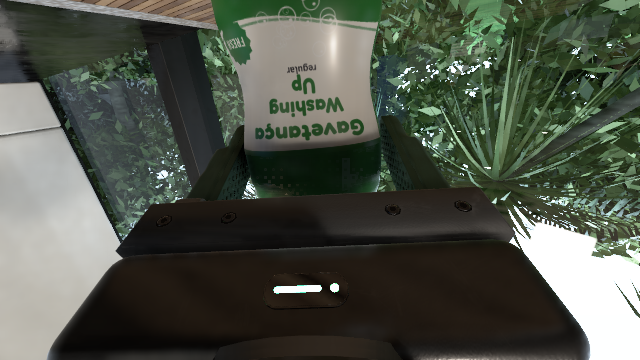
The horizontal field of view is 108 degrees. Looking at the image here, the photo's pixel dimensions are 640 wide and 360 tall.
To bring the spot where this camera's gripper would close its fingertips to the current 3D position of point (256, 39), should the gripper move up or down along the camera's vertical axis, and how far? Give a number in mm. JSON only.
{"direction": "up", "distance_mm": 28}

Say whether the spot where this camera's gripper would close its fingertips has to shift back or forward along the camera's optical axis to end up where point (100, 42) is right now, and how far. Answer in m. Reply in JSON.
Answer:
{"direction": "forward", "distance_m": 0.161}

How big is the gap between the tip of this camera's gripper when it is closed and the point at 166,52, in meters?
0.449

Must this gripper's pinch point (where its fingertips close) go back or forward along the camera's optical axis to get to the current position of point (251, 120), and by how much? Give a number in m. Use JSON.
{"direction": "back", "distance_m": 0.042}

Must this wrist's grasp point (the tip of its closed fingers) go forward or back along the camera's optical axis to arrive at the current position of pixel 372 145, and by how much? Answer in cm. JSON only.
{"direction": "back", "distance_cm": 3.9}

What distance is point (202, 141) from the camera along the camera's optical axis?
0.525m

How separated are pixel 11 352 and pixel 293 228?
732 millimetres

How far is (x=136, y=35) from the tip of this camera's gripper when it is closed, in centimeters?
31.4

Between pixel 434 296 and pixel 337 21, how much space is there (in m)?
0.102

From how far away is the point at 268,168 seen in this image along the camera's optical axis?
0.404 ft

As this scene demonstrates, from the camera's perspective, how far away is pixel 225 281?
5.7 cm

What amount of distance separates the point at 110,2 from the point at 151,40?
18.0 centimetres

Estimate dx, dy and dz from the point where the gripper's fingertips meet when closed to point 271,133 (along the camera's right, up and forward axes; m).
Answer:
(-0.022, -0.009, -0.045)

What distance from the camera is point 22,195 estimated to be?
42.5 centimetres

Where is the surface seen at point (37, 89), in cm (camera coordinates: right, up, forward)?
(-50.3, 16.1, 42.5)

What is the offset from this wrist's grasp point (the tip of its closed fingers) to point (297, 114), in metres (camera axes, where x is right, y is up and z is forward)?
(-0.009, -0.001, -0.049)

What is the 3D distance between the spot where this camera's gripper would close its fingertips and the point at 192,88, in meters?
0.450

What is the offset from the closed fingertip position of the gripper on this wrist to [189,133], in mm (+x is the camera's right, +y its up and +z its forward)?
(-271, 66, 337)

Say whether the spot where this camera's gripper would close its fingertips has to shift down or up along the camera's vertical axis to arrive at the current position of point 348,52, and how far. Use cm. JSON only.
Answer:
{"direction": "up", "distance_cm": 2.4}

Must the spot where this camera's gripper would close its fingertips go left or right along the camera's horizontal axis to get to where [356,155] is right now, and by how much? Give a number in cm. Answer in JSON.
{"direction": "right", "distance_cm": 2.0}
